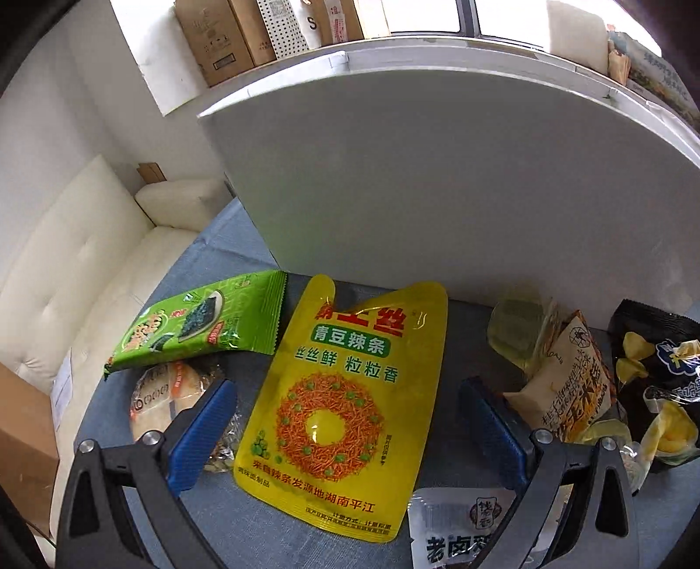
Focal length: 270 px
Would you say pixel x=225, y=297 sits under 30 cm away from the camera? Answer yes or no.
yes
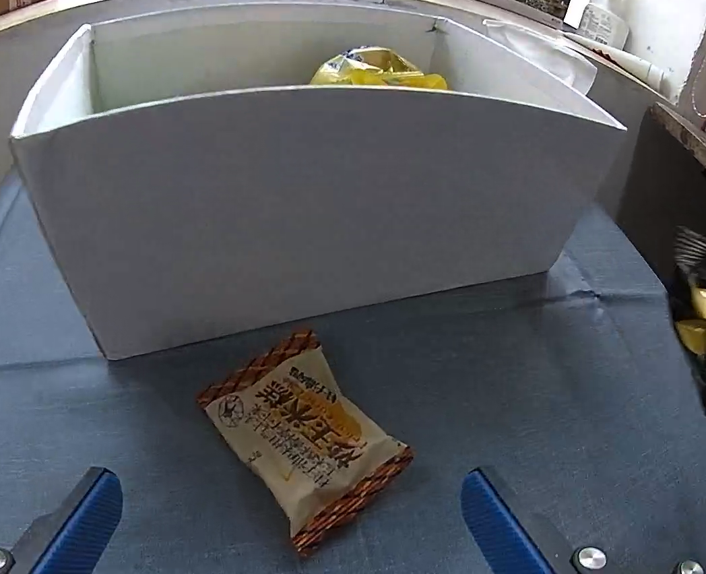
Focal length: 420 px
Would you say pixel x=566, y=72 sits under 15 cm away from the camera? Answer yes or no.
no
